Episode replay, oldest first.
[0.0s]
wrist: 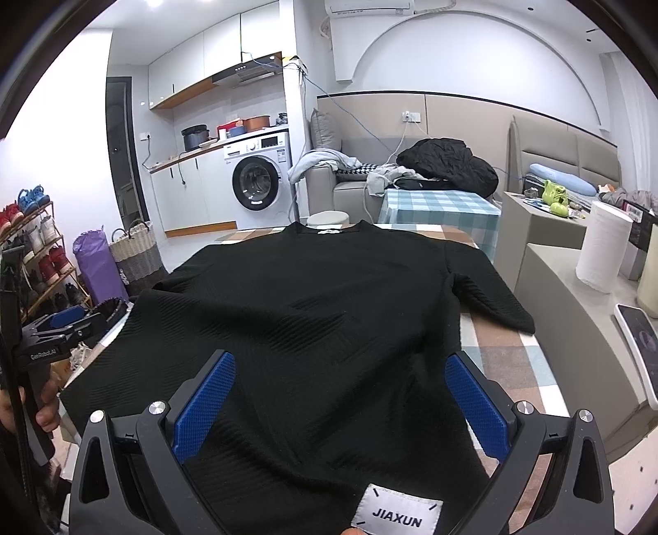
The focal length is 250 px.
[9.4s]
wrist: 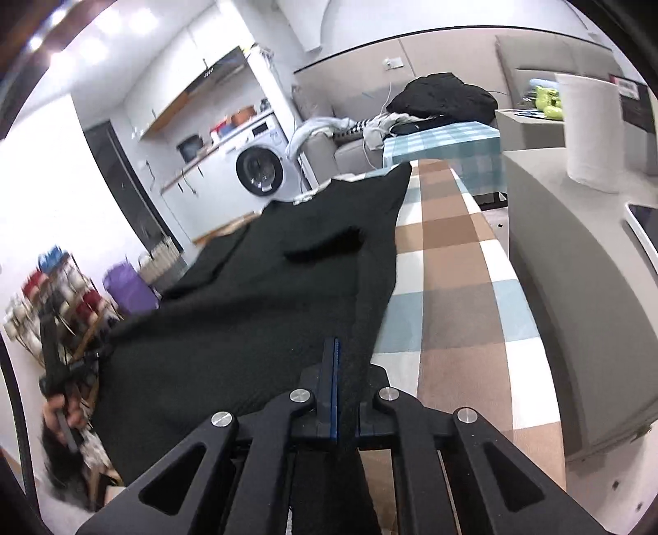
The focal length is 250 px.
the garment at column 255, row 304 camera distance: 30.4 cm
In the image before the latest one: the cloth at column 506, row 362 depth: 23.0 cm
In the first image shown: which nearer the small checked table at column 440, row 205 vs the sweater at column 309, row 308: The sweater
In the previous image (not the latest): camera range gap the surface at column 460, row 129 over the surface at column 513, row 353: 224.0 cm
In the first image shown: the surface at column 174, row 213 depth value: 271.2 cm
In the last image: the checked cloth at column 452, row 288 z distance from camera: 22.4 cm
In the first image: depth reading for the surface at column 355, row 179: 207.9 cm
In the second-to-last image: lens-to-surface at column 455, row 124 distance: 246.5 cm
